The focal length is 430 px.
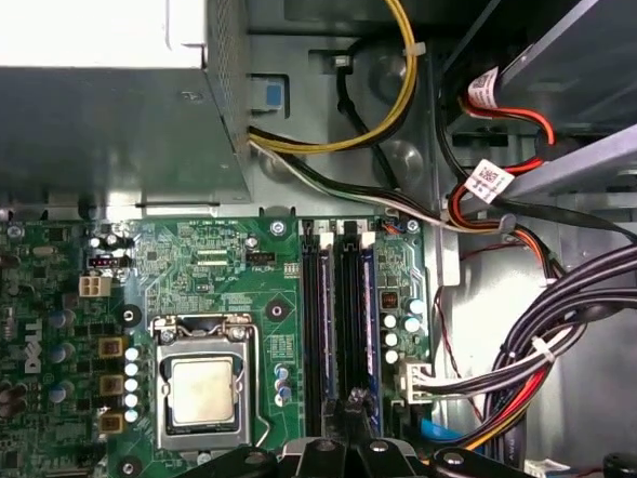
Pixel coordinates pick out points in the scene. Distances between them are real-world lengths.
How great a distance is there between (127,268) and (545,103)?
0.726ft

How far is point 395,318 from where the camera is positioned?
0.217 metres

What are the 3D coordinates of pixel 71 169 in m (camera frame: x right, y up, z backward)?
(-0.092, 0.026, -0.159)

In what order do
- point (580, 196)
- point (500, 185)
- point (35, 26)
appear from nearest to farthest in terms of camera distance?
point (35, 26), point (500, 185), point (580, 196)

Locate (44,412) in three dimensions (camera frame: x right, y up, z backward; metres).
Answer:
(-0.135, -0.086, -0.207)

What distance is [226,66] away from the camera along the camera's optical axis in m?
0.124

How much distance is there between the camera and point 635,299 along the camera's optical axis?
0.515 ft

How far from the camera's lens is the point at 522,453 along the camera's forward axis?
0.171m

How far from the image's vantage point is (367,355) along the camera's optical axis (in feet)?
0.691

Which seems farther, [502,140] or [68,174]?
[502,140]

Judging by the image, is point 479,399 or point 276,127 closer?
point 479,399

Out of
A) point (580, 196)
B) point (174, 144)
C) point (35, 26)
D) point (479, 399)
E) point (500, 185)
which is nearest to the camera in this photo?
point (35, 26)

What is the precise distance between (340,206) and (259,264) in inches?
2.21

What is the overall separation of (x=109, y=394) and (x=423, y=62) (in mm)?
245

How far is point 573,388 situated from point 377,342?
0.464ft

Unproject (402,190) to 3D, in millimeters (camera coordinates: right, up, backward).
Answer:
(48, 27, -245)

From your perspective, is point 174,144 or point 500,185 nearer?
point 174,144

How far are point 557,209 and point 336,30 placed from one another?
0.156 meters

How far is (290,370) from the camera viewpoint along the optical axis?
219mm

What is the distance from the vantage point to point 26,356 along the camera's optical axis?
209 millimetres

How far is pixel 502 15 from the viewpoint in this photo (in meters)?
0.185

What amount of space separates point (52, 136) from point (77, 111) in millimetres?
24

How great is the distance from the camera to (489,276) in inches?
9.86
